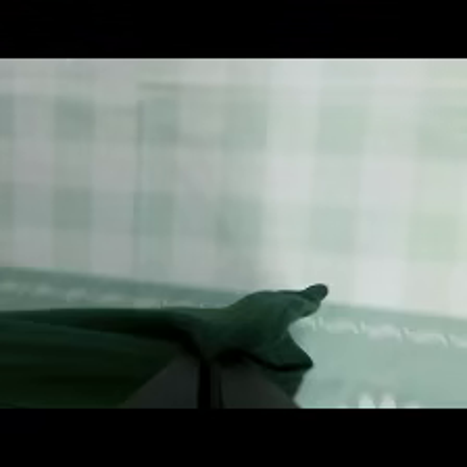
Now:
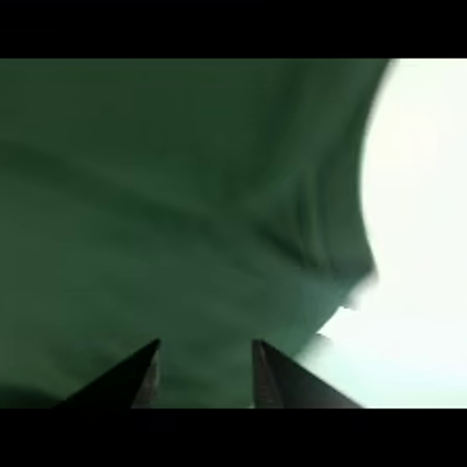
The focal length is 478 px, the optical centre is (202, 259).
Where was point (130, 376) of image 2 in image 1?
on the gripper
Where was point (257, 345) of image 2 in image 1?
on the gripper
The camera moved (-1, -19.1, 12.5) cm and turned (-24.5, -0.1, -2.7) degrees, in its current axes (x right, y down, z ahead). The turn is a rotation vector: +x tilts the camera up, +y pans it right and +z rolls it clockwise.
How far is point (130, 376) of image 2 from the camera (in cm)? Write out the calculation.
Same point in image 1: it moves with the camera, so can't triangulate
Depth by eye ≈ 15.4 cm
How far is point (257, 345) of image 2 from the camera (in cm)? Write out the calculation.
Same point in image 1: it moves with the camera, so can't triangulate
Depth by eye ≈ 18.9 cm
